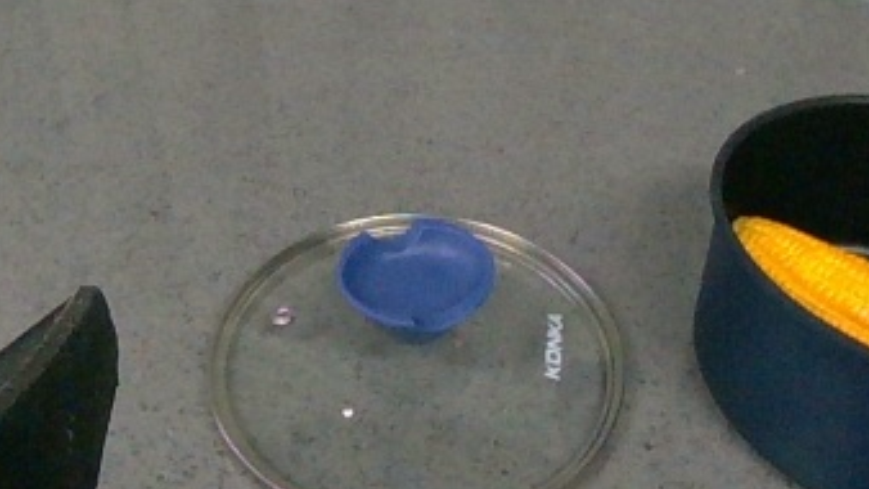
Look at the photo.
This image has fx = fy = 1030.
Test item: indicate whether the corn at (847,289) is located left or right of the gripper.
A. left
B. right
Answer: B
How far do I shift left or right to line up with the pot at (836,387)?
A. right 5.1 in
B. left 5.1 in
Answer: A
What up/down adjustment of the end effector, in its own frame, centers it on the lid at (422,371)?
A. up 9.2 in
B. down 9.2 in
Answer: B
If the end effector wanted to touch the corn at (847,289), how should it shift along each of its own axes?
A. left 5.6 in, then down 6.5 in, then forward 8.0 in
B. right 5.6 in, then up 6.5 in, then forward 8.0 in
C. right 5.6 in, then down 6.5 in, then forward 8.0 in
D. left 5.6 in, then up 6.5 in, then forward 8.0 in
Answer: C
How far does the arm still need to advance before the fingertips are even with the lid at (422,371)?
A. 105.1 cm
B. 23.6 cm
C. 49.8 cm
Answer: B
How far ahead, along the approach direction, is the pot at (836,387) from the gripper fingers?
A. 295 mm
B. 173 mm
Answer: B
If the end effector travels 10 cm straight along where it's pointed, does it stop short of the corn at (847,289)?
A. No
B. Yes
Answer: B
